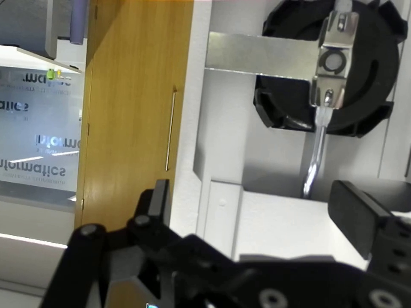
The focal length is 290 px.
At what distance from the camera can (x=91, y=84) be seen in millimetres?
2497

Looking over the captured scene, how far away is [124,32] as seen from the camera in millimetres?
2466

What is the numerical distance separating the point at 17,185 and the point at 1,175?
7.48 inches

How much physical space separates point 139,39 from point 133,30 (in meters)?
0.090

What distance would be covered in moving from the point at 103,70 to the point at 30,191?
4.437 ft

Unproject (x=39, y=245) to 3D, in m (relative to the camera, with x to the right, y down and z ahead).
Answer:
(-1.584, 0.869, 2.719)

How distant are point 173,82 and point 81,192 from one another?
127.9 cm

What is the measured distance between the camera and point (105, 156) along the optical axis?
2521 millimetres

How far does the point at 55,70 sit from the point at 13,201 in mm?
1311

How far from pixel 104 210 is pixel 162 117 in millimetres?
966

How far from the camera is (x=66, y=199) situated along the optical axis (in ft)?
8.803

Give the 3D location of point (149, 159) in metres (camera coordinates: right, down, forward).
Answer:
(-0.491, 0.046, 2.505)

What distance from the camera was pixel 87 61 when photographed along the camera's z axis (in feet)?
8.246

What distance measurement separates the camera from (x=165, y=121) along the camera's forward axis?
2481 mm

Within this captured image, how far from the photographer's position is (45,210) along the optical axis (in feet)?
8.828

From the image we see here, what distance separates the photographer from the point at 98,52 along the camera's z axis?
248.2 centimetres

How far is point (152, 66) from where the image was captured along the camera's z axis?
8.090ft

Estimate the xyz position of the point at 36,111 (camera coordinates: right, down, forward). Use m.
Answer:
(-1.583, -0.401, 2.672)
